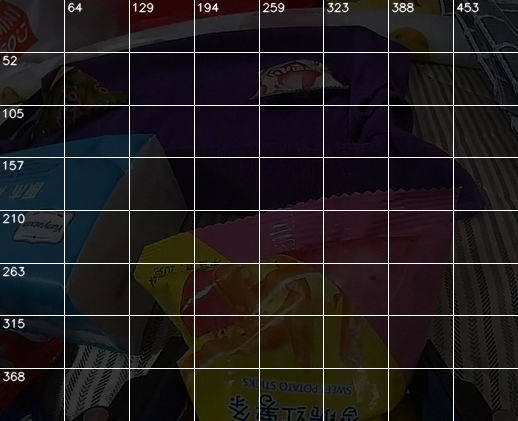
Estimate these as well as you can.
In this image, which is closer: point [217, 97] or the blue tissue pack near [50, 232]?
The blue tissue pack near [50, 232] is nearer.

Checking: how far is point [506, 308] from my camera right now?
I'd say 12.8 cm.

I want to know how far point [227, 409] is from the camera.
About 7.2 cm.

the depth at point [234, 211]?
About 19.2 cm.

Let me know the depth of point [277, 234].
9.5 cm.

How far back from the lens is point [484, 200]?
It's 17.5 cm away.

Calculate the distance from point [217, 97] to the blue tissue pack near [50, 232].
I'd say 19.9 cm.

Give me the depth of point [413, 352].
Roughly 7.6 cm.

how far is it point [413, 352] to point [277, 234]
Estimated: 4.5 cm.

